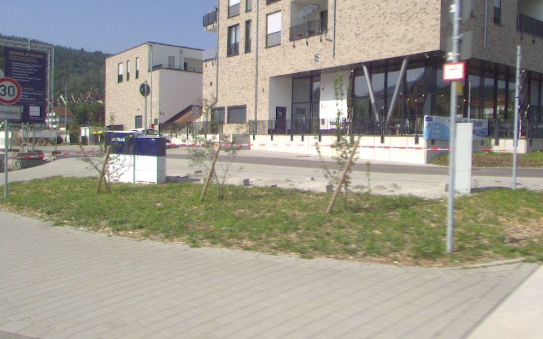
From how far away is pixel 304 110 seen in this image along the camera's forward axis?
125ft

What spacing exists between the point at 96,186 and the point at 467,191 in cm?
867

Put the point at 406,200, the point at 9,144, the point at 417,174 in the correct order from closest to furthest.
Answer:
1. the point at 406,200
2. the point at 417,174
3. the point at 9,144

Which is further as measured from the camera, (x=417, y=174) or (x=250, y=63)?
(x=250, y=63)

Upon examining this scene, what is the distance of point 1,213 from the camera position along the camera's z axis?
9200 mm

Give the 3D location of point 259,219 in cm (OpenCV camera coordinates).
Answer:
(-18, 77, 781)

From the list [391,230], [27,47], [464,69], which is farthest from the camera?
[27,47]

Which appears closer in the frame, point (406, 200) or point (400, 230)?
point (400, 230)

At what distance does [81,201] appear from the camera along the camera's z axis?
10.2 meters

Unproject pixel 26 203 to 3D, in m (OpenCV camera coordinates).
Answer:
(-5.07, 0.67, 10.29)

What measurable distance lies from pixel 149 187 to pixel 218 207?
371 centimetres

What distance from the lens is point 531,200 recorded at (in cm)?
974

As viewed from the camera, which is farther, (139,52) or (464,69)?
(139,52)

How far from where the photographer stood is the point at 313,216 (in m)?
7.65

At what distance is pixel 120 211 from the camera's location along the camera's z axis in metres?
8.47

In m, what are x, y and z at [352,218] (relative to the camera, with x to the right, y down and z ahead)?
(1.26, 0.74, 7.53)

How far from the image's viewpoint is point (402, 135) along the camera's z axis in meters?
23.5

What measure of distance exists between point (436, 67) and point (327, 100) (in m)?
8.82

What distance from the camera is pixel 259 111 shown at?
122 feet

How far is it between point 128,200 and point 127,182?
134 inches

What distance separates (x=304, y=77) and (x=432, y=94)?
11486mm

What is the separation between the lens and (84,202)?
9828 mm

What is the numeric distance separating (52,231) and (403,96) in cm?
2432
